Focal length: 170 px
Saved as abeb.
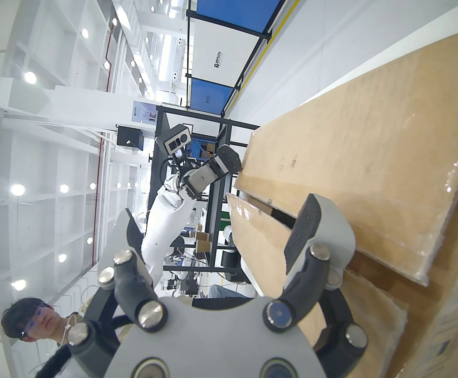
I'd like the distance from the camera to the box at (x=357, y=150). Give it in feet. 0.4
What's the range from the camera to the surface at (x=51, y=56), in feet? 8.9
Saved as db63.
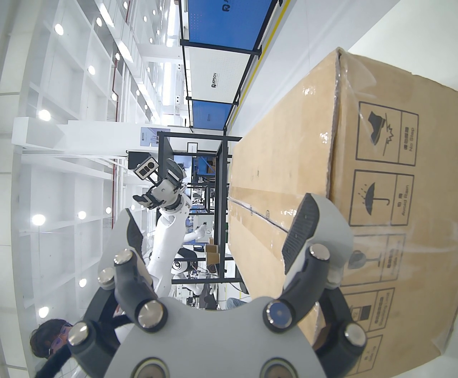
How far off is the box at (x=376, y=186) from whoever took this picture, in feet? 0.3
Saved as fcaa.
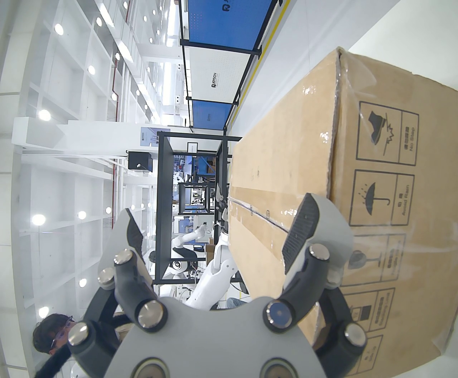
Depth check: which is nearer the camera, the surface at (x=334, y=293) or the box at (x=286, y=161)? surface at (x=334, y=293)
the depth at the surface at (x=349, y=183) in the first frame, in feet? 0.4
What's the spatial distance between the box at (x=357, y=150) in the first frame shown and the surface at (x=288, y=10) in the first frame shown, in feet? 8.7
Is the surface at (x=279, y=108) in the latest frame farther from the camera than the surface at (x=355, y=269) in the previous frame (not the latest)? Yes.
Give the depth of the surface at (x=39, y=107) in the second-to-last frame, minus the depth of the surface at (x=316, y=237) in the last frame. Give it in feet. 8.5
